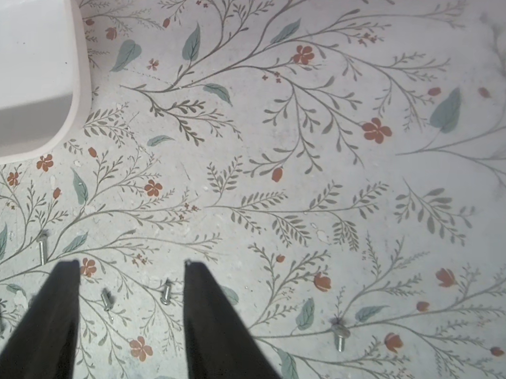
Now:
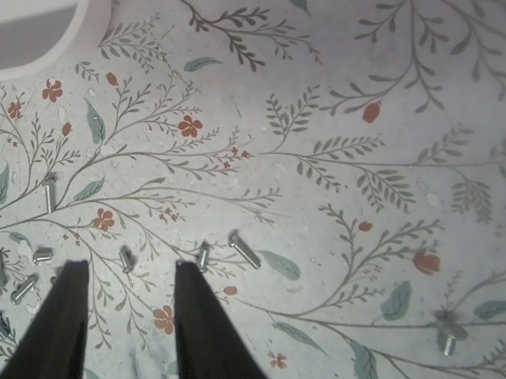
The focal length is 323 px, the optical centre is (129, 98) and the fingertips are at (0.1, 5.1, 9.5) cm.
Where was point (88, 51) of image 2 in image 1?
[75, 133]
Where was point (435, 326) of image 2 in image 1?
[331, 330]
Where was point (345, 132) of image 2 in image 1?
[261, 189]
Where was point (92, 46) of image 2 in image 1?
[78, 127]
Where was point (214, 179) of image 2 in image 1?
[173, 229]
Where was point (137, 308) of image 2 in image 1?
[116, 341]
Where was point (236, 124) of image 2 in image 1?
[186, 185]
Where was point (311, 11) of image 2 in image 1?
[233, 103]
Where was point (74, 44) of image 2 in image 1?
[70, 128]
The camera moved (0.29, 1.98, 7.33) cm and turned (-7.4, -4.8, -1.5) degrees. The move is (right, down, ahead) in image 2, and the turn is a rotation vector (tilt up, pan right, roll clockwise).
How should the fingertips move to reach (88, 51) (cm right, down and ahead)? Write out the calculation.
Match in image 1: (75, 133)
Lens distortion: small, but non-square pixels can throw off triangulation
Depth by eye ≈ 21.2 cm
Right of the camera ≈ -2.7 cm
Down from the camera ≈ -2.9 cm
Offset = (right, down, depth) − fingertips = (-2.7, -2.9, 21.2) − (0.1, 5.1, 9.5) = (-2.8, -8.0, 11.7) cm
Between the fingers? no
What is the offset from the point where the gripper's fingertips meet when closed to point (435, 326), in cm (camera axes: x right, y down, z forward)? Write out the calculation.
Match in image 1: (331, 330)
Lens distortion: small
Without the rotation = (331, 330) rotated by (7.4, 4.8, 1.5) degrees = (346, 287)
Disparity in x = 346 − 435 = -89 px
Pixels from centre = 346 − 129 = 217 px
Depth = (focal length × move right − pixels from centre × move ahead) / disparity = (323 × 0.29 − 217 × 7.33) / (-89) = (93.67 − 1590.61) / (-89) = -1496.94 / (-89) = 16.8 cm
Right of the camera ≈ 16.0 cm
Down from the camera ≈ 11.1 cm
Offset = (right, down, depth) − fingertips = (16.0, 11.1, 16.8) − (0.1, 5.1, 9.5) = (15.9, 6.0, 7.3) cm
Between the fingers? no
